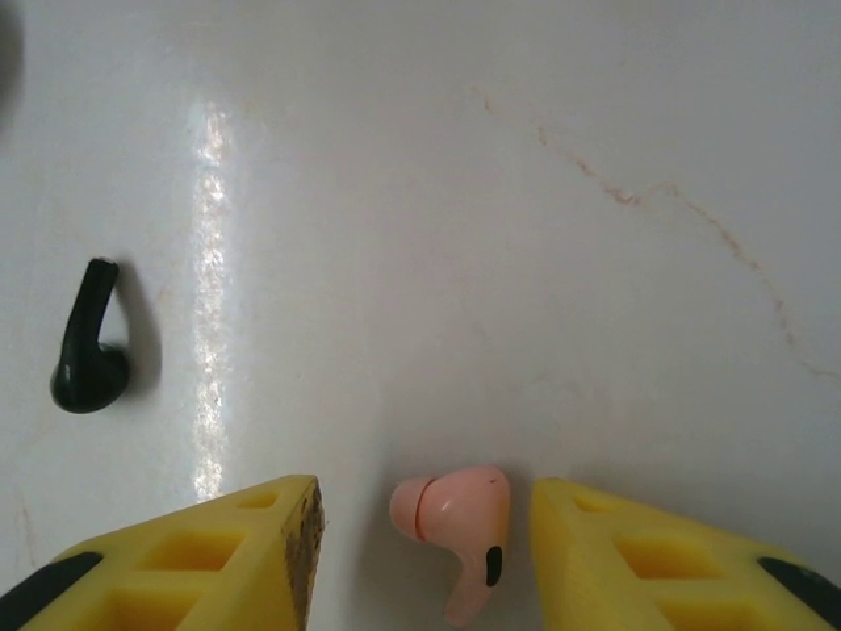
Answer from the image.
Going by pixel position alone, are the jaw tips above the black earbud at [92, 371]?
no

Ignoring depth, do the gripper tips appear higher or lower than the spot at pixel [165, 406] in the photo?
lower

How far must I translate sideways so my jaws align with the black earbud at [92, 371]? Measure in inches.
2.7 in to the left

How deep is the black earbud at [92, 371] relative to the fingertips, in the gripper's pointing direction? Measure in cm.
2.1 cm

